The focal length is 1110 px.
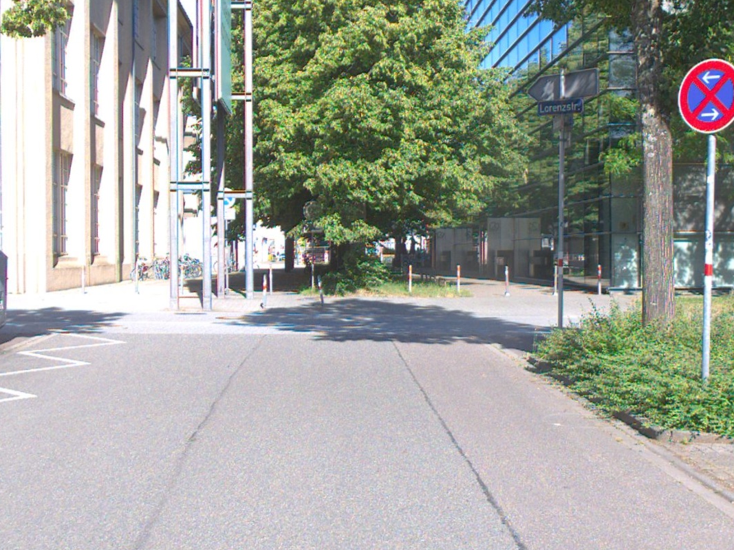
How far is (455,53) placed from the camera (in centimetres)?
3381

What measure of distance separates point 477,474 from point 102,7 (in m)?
41.5

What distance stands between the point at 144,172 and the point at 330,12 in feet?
97.0

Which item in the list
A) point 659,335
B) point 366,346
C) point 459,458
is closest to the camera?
point 459,458

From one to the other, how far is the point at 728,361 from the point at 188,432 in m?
4.91

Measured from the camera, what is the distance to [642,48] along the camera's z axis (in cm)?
1184

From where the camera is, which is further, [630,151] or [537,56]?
[537,56]

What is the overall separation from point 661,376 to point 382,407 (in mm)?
2572

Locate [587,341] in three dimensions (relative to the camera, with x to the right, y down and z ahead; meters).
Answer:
(2.40, 0.69, 12.16)

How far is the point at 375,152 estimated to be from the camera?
32.6 meters

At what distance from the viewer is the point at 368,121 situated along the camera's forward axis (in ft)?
100

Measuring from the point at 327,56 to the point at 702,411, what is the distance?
78.1ft

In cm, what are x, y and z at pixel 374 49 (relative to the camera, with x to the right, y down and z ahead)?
(21, -606, 3111)

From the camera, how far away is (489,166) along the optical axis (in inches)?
1543

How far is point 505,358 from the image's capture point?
1472 cm

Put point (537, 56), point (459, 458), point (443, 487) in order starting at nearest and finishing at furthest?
point (443, 487)
point (459, 458)
point (537, 56)

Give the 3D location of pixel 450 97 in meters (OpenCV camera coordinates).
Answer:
(2.55, -5.19, 34.04)

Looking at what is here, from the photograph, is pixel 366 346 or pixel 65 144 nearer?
pixel 366 346

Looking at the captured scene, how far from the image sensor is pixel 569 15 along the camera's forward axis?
14.5 m

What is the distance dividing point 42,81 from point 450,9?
1303cm

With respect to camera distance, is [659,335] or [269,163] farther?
[269,163]

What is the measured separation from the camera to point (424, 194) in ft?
121

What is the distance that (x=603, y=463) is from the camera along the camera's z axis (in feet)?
26.3
